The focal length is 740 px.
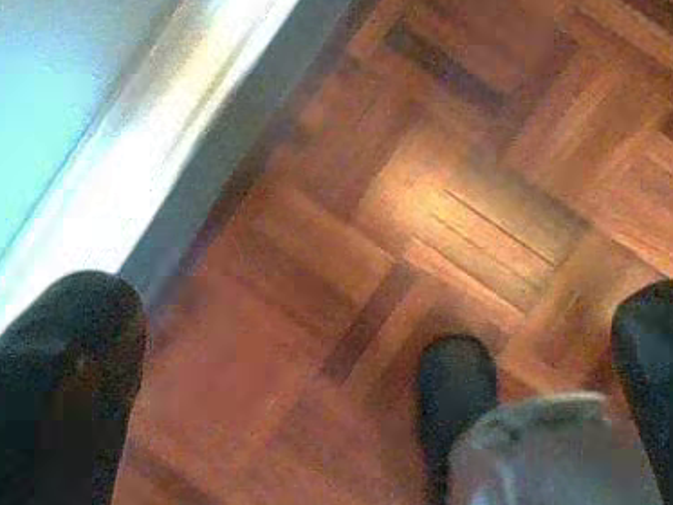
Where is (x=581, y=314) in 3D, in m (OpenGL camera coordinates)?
(0.213, -0.054, -0.639)

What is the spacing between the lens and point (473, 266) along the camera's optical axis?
2.113ft

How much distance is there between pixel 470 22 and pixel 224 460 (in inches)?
17.53

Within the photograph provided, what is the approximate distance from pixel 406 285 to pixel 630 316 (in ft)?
1.800

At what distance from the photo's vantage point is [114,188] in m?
0.483

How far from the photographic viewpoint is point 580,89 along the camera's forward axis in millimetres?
652

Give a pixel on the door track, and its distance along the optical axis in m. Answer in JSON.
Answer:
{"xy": [199, 80], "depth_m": 0.512}

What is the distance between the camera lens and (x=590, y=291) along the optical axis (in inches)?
25.23

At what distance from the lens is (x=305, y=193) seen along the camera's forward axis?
65.4 cm

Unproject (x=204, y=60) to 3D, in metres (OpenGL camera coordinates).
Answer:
(-0.092, 0.133, -0.514)

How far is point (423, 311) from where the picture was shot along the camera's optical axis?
2.116 feet

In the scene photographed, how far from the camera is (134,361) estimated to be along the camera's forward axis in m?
0.094

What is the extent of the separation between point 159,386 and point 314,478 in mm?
160

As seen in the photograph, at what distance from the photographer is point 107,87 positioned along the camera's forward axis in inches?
18.45

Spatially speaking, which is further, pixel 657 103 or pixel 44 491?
pixel 657 103

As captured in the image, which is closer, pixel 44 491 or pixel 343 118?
pixel 44 491

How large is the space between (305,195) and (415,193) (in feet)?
0.318
